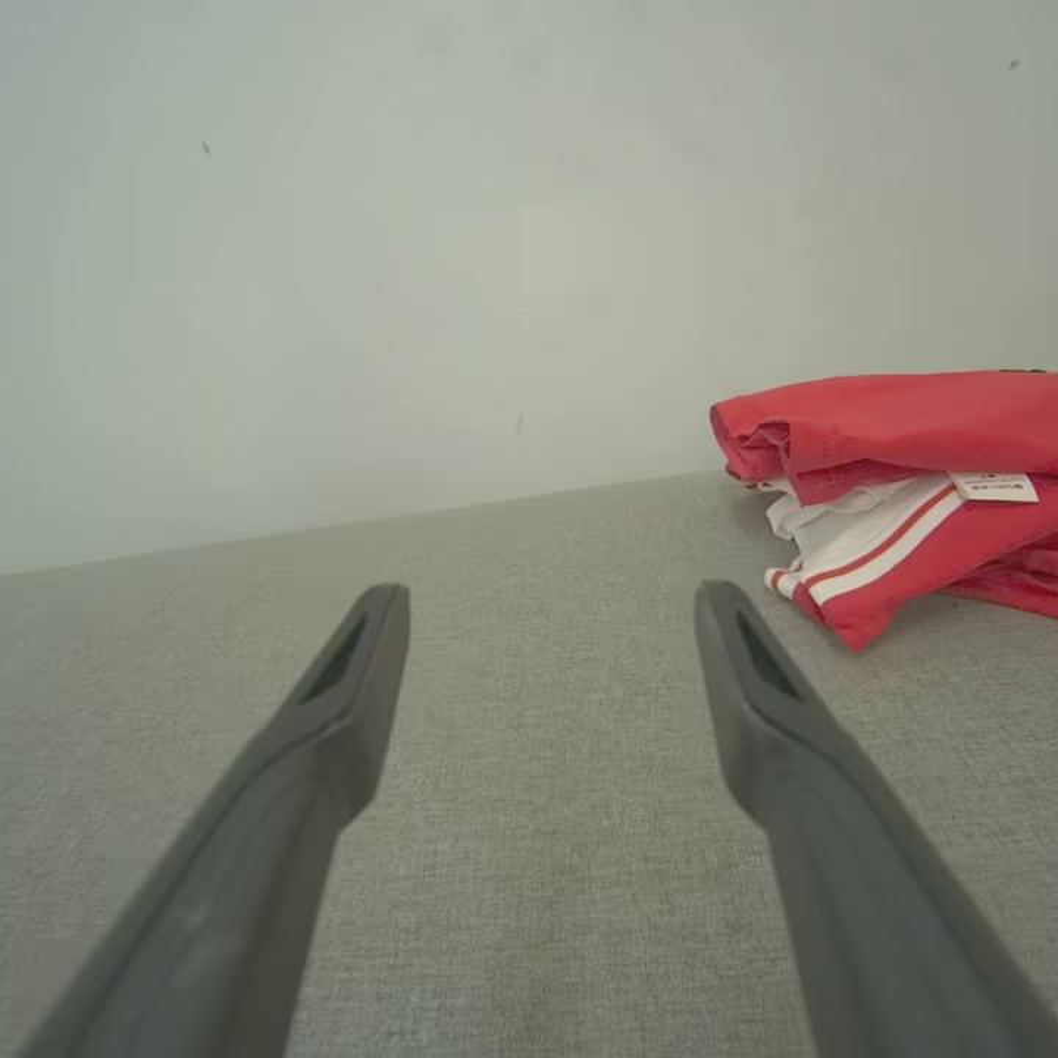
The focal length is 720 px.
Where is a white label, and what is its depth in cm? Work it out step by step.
Position in the image: (983, 487)
Edges: (957, 486), (1033, 488)
Apparent size = sqrt((1033 - 957)^2 + (488 - 486)^2) = 76 px
Real size ≈ 2.5 cm
Depth = focal length * real size / apparent size = 720 * 2.5 / 76 = 23.7 cm
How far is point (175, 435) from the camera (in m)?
0.60
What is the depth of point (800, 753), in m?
0.08
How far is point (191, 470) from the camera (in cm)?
61.6
